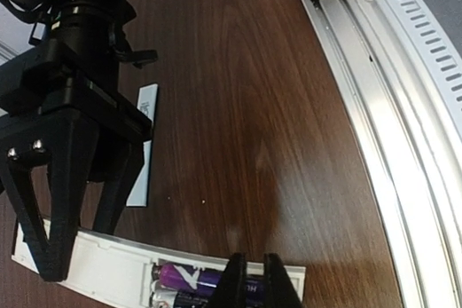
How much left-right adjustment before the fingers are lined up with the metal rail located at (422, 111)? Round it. right 15cm
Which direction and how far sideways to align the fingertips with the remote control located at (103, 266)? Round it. left 6cm
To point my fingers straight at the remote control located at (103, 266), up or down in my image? down
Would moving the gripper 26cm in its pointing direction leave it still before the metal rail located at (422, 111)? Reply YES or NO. NO
